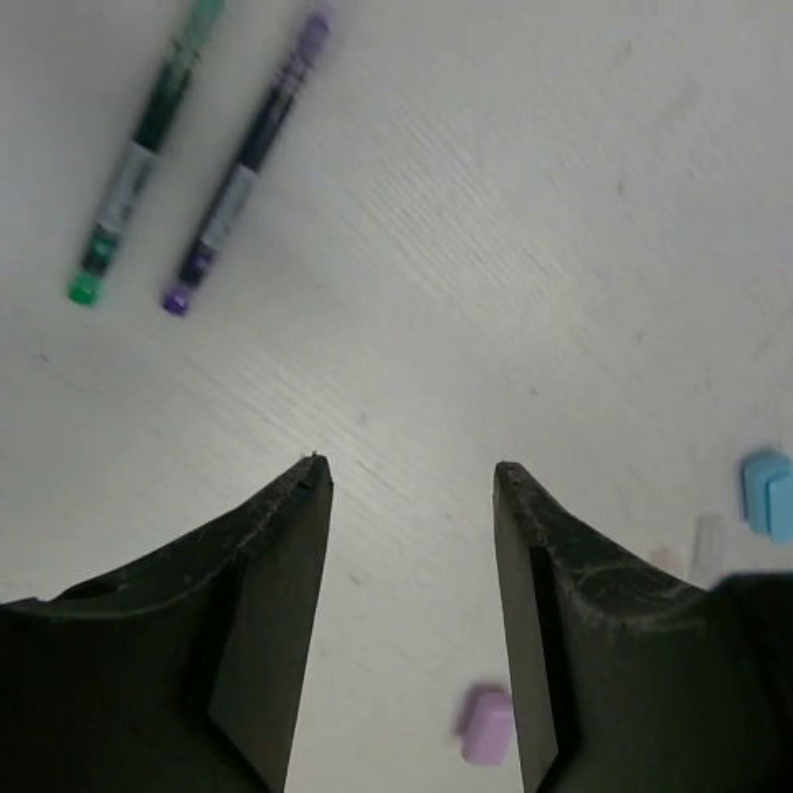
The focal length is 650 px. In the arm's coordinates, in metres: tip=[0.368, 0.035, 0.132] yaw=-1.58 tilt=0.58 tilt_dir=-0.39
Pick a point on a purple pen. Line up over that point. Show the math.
Purple pen: pixel (268, 123)
Where the gripper would land: (353, 346)
Gap right in the picture ≈ -0.026 m
Gap up in the picture ≈ 0.081 m
Picture right, in the arm's axes = (cos(yaw), sin(yaw)) = (cos(-1.58), sin(-1.58)) = (-0.009, -1.000)
Picture up, in the arm's axes = (-sin(yaw), cos(yaw)) = (1.000, -0.009)
Move = gap right × picture right + gap up × picture up = -0.026 × (-0.009, -1.000) + 0.081 × (1.000, -0.009) = (0.081, 0.025) m
Target = tip + move = (0.368, 0.035) + (0.081, 0.025) = (0.449, 0.060) m
Distance to move = √(0.081² + 0.025²) = 0.085 m
Lined up to begin with (within 0.02 m)? 0.085 ≥ 0.02, so no
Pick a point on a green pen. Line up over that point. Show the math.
Green pen: pixel (161, 108)
Where the gripper would land: (353, 346)
Gap right in the picture ≈ -0.059 m
Gap up in the picture ≈ 0.084 m
Picture right, in the arm's axes = (cos(yaw), sin(yaw)) = (cos(-1.58), sin(-1.58)) = (-0.009, -1.000)
Picture up, in the arm's axes = (-sin(yaw), cos(yaw)) = (1.000, -0.009)
Move = gap right × picture right + gap up × picture up = -0.059 × (-0.009, -1.000) + 0.084 × (1.000, -0.009) = (0.085, 0.058) m
Target = tip + move = (0.368, 0.035) + (0.085, 0.058) = (0.453, 0.093) m
Distance to move = √(0.085² + 0.058²) = 0.103 m
Lined up to begin with (within 0.02 m)? 0.103 ≥ 0.02, so no
